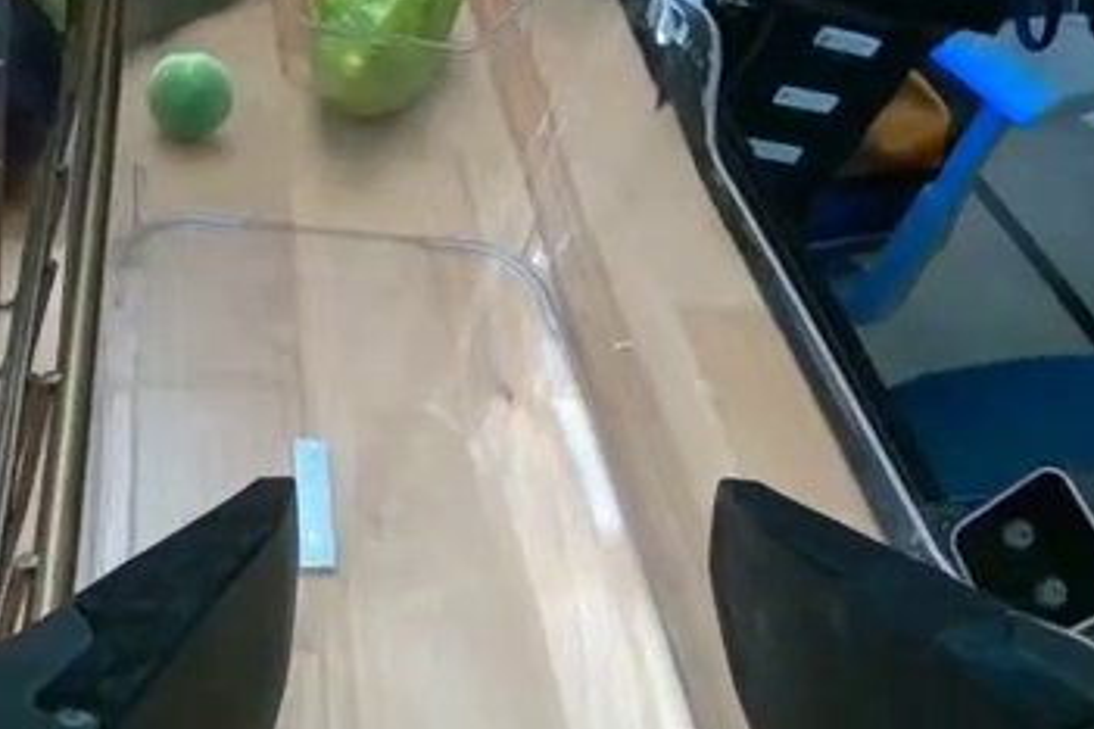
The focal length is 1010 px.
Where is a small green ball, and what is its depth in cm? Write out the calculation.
Location: (191, 98)
Endpoints: (190, 54), (190, 141)
Apparent size = 141 − 54 = 87 px
Real size ≈ 2.9 cm
Depth = focal length × real size ÷ apparent size = 1010 × 2.9 ÷ 87 = 33.7 cm
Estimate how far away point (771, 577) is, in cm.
8.7
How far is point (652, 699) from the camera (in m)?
0.258
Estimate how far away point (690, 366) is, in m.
0.353
